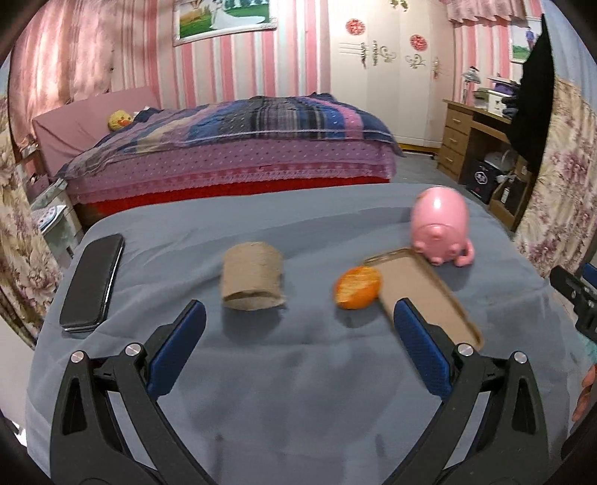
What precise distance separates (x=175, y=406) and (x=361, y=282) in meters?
0.185

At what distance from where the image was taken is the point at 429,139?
2.275 metres

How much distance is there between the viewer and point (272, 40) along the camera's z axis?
1996mm

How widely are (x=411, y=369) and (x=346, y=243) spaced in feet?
0.511

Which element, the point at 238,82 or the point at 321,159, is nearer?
the point at 321,159

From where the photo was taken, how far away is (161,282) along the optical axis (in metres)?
0.207

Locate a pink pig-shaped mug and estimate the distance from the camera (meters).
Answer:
(440, 231), 0.205 meters

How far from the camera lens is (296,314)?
19.2 centimetres

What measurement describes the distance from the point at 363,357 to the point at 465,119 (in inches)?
84.85

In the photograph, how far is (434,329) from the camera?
0.251 ft

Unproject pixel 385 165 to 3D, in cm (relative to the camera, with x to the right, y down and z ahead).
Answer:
(42.2, -35.1, 102.3)

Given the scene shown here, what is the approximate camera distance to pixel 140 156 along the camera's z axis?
0.924 metres

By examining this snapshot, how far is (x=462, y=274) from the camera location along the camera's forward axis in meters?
0.216

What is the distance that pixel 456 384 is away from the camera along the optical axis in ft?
0.153

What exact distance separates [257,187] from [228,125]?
339 mm

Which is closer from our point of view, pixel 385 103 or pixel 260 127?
pixel 260 127

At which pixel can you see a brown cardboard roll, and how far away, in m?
(252, 277), 0.183 m

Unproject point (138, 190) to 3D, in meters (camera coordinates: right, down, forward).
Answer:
(-0.870, -0.255, 1.022)

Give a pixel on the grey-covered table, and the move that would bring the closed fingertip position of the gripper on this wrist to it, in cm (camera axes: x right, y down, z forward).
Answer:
(298, 392), offset (0.0, 7.5, 0.7)

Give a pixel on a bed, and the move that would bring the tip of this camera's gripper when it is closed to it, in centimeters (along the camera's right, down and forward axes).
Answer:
(231, 149), offset (-30.7, -43.8, 84.5)

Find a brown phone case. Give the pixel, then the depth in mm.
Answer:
[421, 295], 198 mm

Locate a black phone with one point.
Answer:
[93, 280]

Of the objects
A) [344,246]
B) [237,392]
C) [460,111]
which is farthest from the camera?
[460,111]
